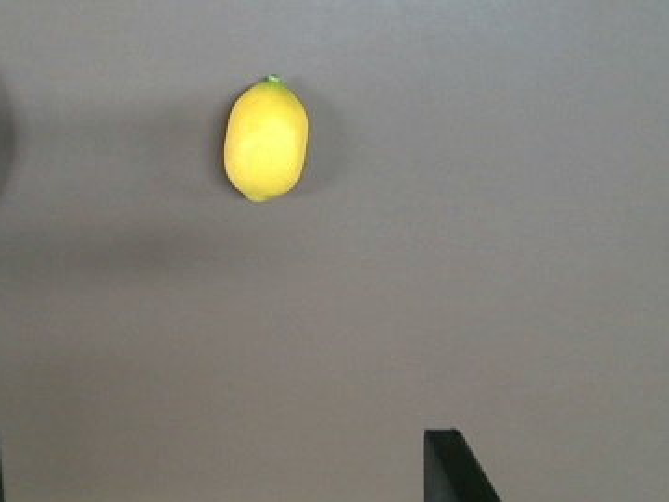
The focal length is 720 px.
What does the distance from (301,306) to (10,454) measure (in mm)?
292

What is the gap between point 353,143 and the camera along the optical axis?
1.869 feet

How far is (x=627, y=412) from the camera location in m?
0.658

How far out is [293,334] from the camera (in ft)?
2.012

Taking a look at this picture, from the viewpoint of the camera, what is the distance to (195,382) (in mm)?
619

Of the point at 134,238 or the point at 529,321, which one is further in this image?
the point at 529,321

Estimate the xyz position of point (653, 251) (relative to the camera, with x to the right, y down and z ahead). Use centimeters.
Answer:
(25.9, -0.1, 61.6)

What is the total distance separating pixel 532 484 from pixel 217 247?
35.1cm

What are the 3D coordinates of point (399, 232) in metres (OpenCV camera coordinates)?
(0.052, -0.016, 0.595)

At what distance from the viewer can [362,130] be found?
56.7 cm

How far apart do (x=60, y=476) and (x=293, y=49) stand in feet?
1.397

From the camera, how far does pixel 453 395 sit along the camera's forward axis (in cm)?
64.1

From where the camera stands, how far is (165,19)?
1.737 feet

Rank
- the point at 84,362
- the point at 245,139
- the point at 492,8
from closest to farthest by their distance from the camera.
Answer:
the point at 245,139
the point at 492,8
the point at 84,362

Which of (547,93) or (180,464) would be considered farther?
(180,464)

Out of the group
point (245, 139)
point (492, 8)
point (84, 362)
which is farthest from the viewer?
point (84, 362)

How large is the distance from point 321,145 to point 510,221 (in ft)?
0.546

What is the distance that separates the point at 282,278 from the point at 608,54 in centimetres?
31.2

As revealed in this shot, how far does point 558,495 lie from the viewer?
2.224ft

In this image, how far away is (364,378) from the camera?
630 millimetres

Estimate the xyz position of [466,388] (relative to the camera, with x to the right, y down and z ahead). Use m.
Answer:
(0.110, 0.116, 0.640)

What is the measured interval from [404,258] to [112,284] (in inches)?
9.58
